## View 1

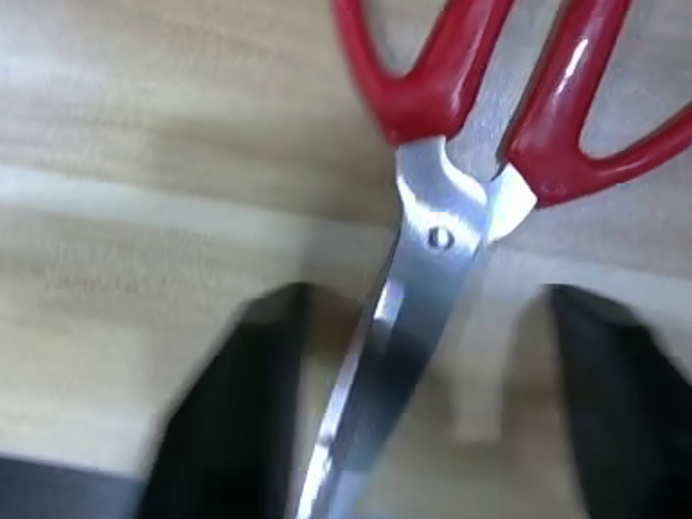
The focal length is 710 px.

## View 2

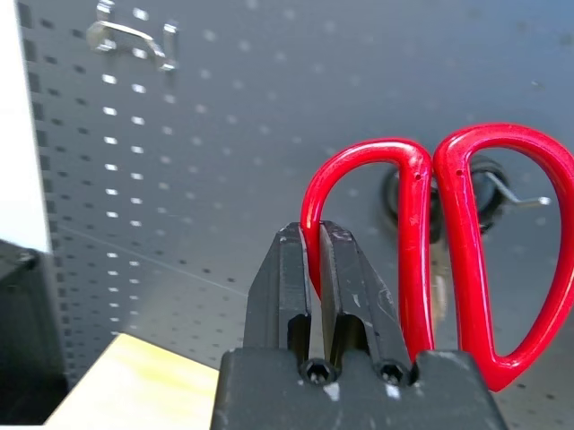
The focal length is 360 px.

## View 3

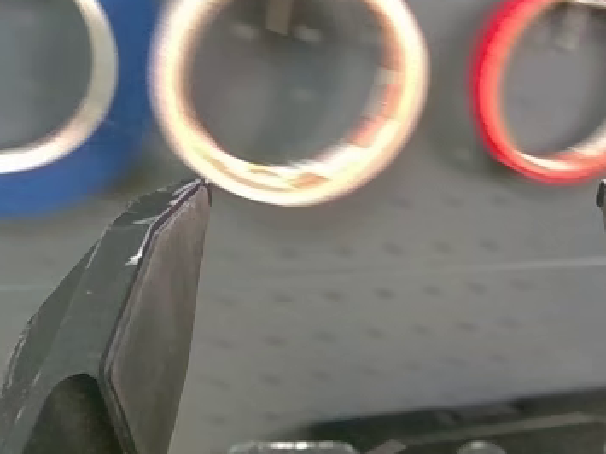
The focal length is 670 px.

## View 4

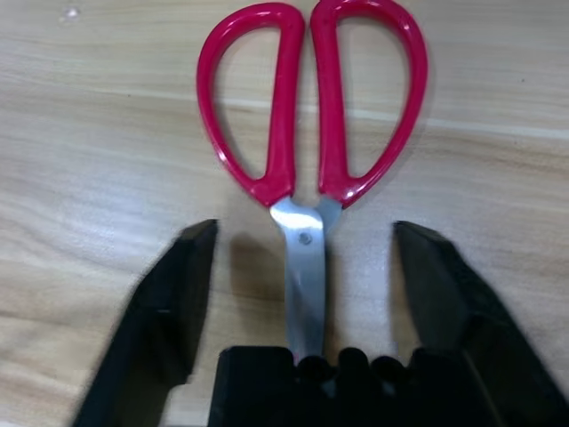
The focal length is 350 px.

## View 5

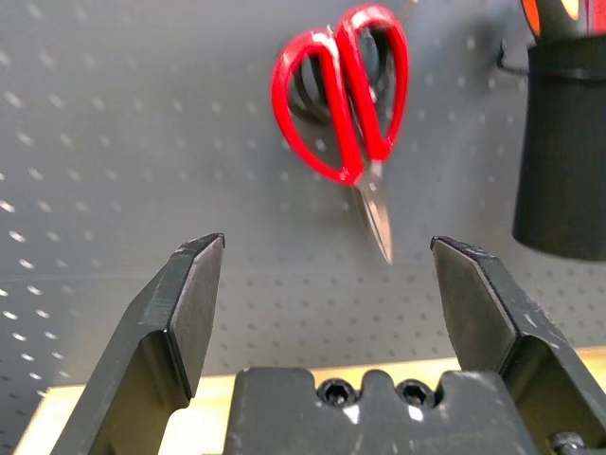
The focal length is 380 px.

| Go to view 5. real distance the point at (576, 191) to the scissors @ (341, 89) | 139 millimeters |
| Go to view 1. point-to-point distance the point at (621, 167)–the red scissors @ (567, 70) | 18 millimeters |
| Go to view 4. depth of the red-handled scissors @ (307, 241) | 122 millimeters |
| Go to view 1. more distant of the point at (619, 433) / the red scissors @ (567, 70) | the red scissors @ (567, 70) |
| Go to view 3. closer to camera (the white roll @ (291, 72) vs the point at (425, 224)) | the white roll @ (291, 72) |
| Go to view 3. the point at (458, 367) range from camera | 345 millimeters |
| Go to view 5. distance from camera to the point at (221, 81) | 233 millimeters |
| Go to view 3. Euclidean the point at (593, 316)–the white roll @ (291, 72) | 211 millimeters |
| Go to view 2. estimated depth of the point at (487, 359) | 110 millimeters |
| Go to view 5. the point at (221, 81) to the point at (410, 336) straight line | 282 millimeters |
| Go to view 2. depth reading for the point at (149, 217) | 299 millimeters |
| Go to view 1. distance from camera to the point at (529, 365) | 121 millimeters |
